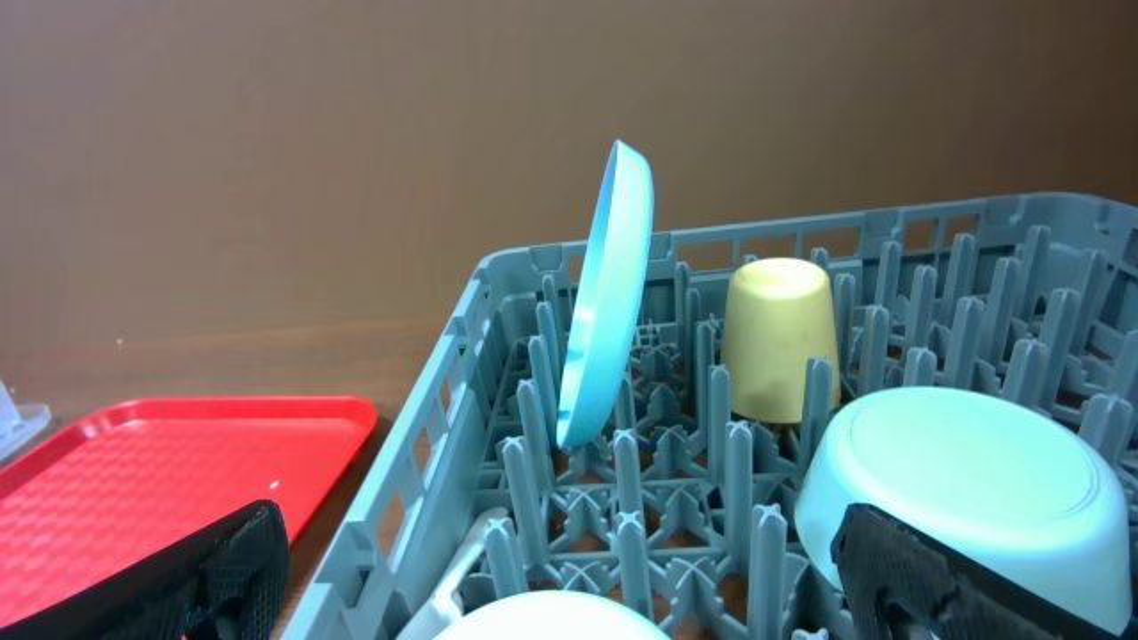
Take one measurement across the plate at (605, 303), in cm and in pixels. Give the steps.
Real size ≈ 14.5 cm
Edges: (579, 446), (638, 153)
Size in the image = √((638 - 579)² + (446 - 153)²) = 299 px
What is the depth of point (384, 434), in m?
0.44
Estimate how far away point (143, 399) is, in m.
0.55
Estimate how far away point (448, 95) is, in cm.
52.9
